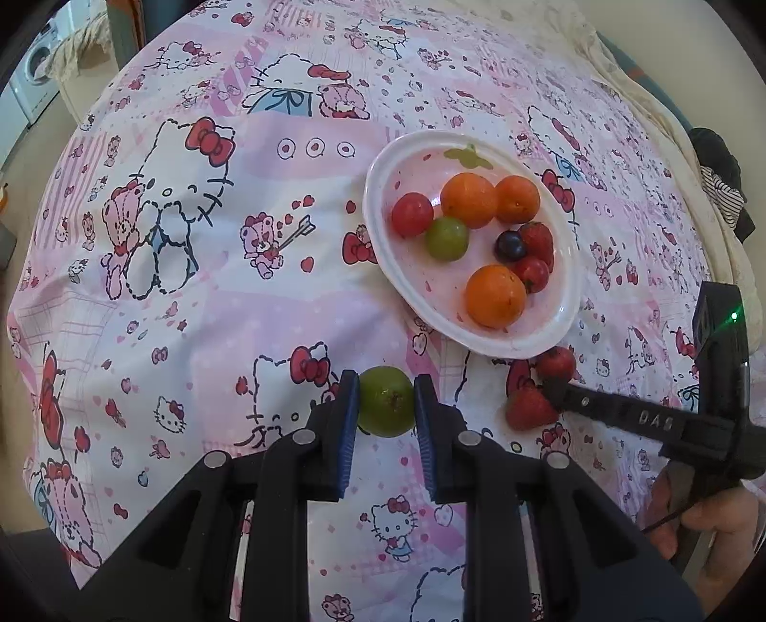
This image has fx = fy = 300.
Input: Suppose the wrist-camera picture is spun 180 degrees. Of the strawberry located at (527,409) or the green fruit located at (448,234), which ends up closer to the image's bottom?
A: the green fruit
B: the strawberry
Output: A
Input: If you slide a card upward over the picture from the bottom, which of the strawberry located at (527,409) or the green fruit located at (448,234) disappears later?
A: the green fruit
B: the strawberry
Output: A
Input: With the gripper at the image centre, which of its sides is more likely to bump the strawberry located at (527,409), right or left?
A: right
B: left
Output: A
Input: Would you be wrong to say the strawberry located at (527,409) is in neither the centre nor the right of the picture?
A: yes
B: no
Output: A
